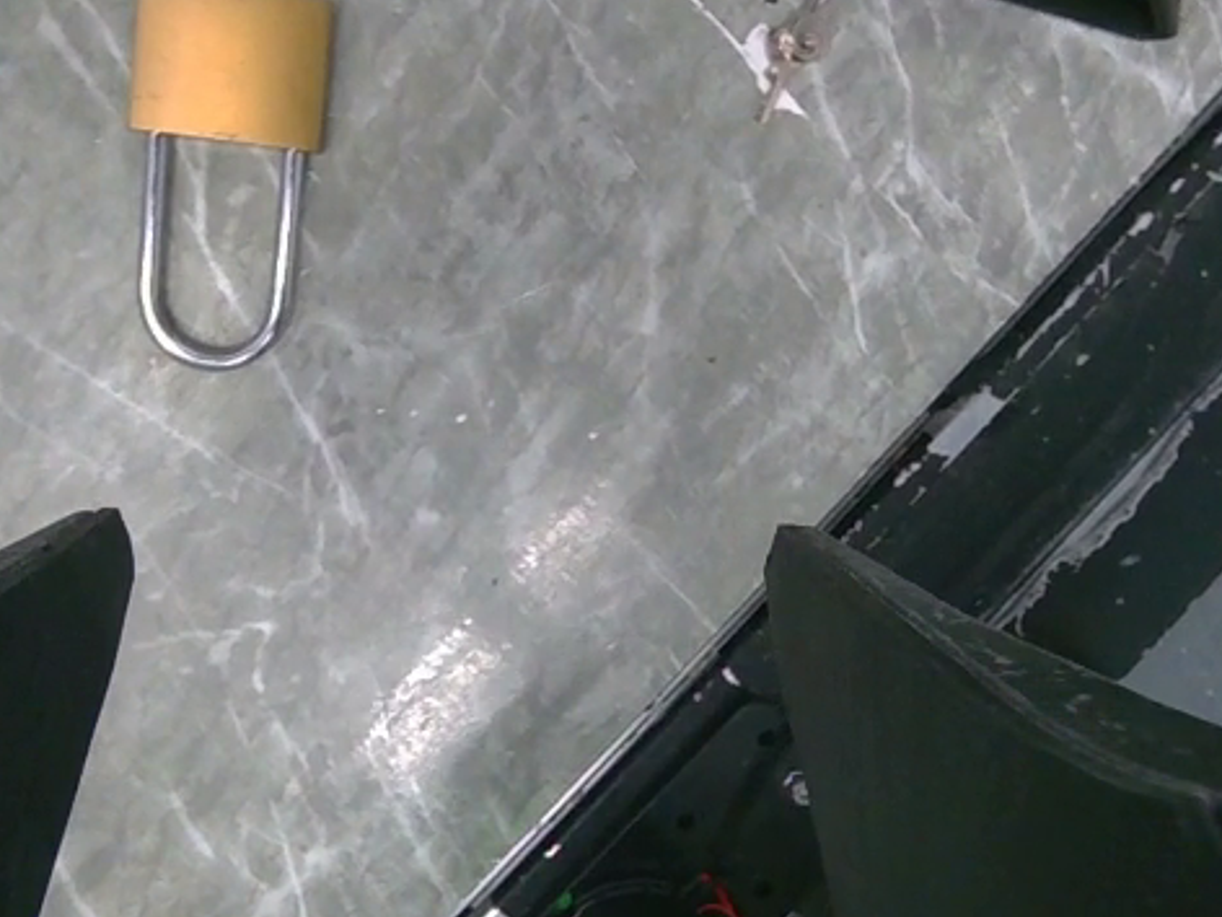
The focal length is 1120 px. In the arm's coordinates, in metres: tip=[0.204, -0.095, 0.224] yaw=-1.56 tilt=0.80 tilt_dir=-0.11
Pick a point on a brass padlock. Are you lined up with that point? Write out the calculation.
Brass padlock: at (231, 42)
Spot straight below the gripper: (392, 404)
Offset right in the picture ≈ -0.048 m
Offset up in the picture ≈ 0.108 m
Picture right, in the arm's axes = (cos(yaw), sin(yaw)) = (cos(-1.56), sin(-1.56)) = (0.011, -1.000)
Picture up, in the arm's axes = (-sin(yaw), cos(yaw)) = (1.000, 0.011)
Move = offset right * picture right + offset up * picture up = -0.048 * (0.011, -1.000) + 0.108 * (1.000, 0.011) = (0.107, 0.049) m
New position = tip + move = (0.204, -0.095) + (0.107, 0.049) = (0.311, -0.046) m
Distance to move = sqrt(0.107^2 + 0.049^2) = 0.118 m
Lined up (within 0.02 m)? 0.118 >= 0.02, so no
